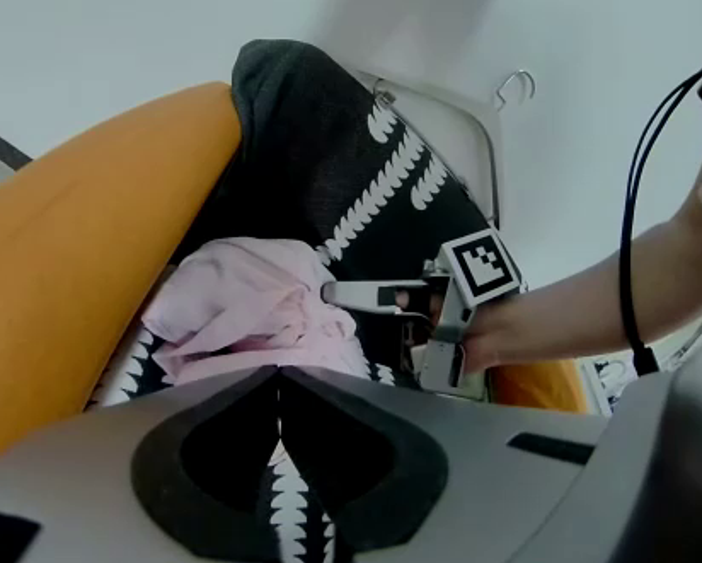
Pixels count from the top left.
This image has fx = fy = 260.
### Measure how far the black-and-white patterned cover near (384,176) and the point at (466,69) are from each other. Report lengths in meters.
approx. 0.23 meters

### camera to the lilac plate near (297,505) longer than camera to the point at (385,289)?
no lilac plate visible

